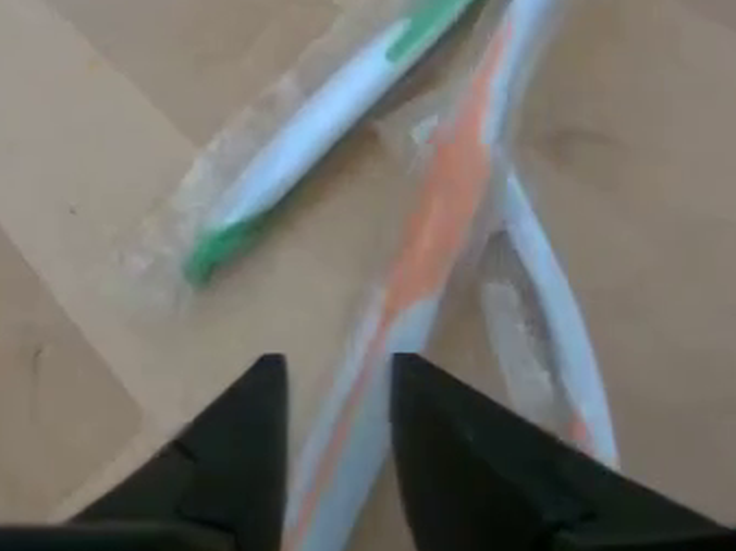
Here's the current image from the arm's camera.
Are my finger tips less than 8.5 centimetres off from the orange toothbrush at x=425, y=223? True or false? True
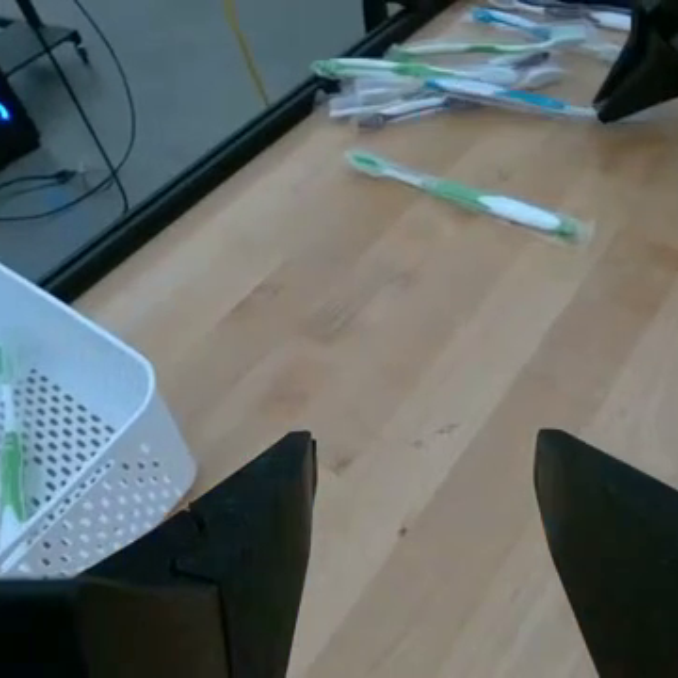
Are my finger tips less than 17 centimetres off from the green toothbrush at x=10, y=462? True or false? False
